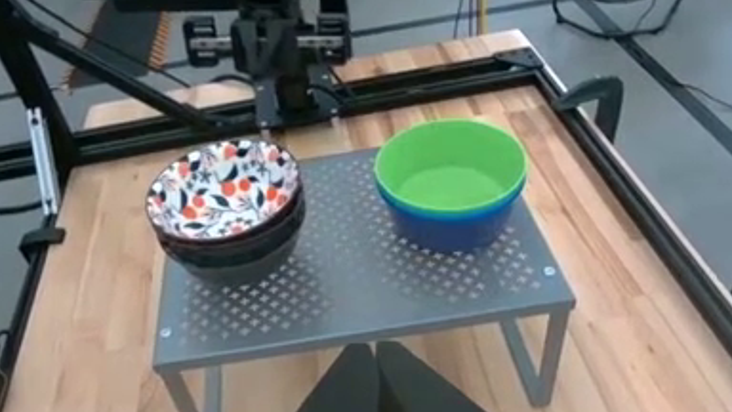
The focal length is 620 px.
<question>How far back from the lens is point 387,16?</question>
<answer>304.4 cm</answer>
<question>For point 599,90 and point 662,332, which is farther from the camera?</question>
<answer>point 599,90</answer>
<question>Tell me the distance from the viewpoint to point 44,224.</question>
<answer>81.3 cm</answer>
<question>Calculate the distance from point 649,149 to point 44,224.</question>
<answer>197.7 cm</answer>
<question>Depth check: is point 473,130 in front of point 649,149 from the camera's point of view?</question>
<answer>yes</answer>
<question>depth from camera for point 284,390</question>
<answer>59.5 cm</answer>
